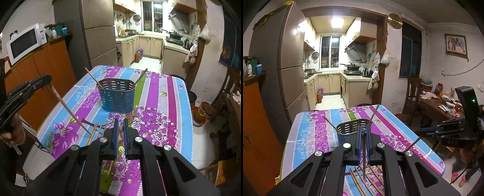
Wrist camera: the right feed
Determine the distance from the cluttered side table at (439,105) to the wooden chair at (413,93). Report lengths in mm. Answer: 1062 millimeters
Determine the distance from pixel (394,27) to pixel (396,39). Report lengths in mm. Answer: 254 millimeters
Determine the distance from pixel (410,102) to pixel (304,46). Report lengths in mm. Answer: 3076 millimeters
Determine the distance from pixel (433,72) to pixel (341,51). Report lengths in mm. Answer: 3180 millimeters
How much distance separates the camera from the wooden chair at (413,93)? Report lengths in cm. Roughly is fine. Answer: 195 centimeters
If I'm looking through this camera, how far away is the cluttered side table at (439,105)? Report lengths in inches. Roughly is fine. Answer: 37 inches
